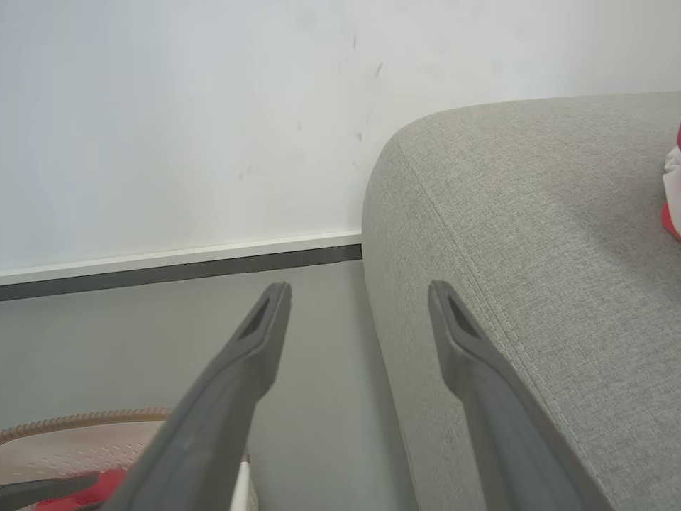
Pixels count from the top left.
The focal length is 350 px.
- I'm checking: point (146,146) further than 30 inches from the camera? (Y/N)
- N
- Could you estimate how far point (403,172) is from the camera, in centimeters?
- Around 33.2 centimeters
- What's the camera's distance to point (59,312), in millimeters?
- Around 633 millimeters
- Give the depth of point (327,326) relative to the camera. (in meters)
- Around 0.576 meters
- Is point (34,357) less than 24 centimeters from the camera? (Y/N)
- N
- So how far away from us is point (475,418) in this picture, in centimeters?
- Around 6.8 centimeters
